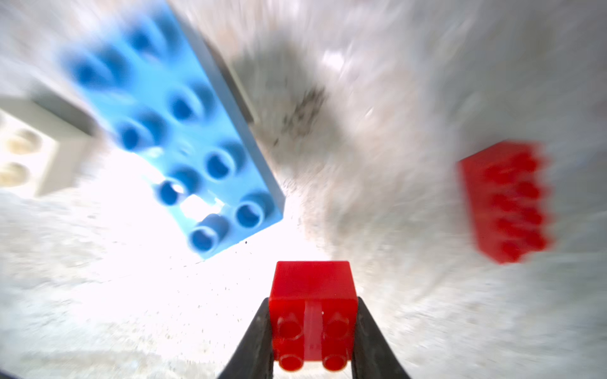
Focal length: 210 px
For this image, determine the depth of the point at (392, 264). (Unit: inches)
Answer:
It's about 5.8 inches away.
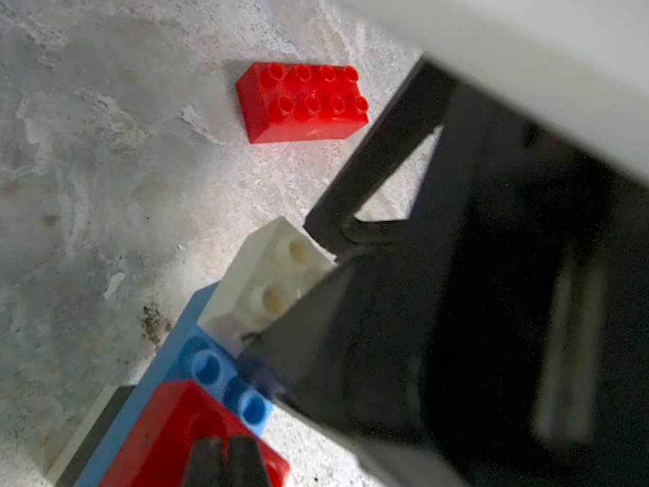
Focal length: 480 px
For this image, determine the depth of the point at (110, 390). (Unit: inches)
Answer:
It's about 6.0 inches away.
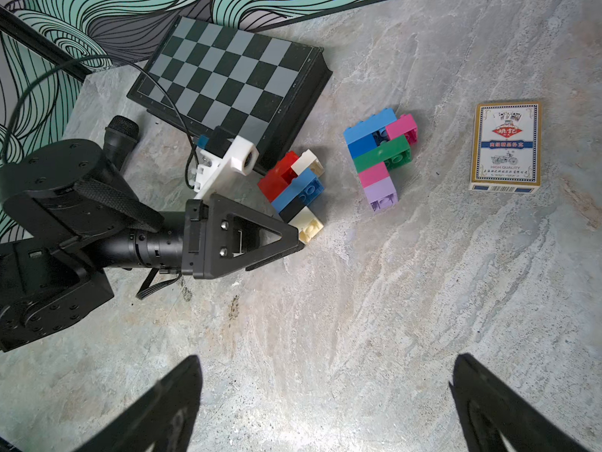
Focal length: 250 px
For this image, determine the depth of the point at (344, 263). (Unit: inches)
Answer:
It's about 11.7 inches away.
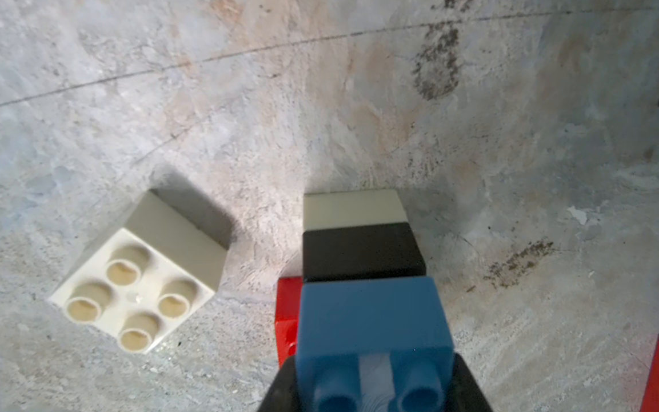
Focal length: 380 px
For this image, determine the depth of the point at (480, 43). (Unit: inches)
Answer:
It's about 4.3 inches away.
